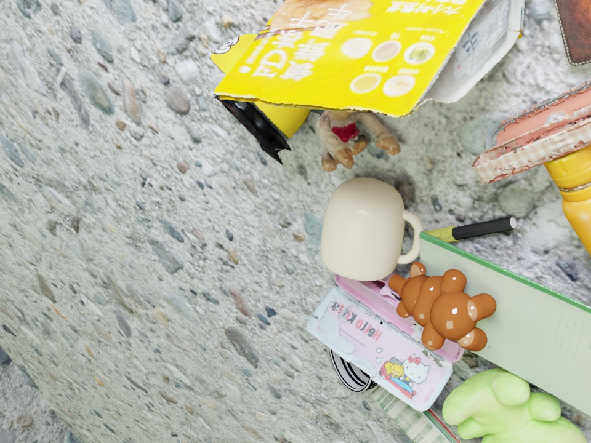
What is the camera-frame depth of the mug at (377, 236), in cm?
65.8
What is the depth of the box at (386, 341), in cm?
73.0
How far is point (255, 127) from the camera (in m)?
0.644
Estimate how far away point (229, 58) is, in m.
0.572
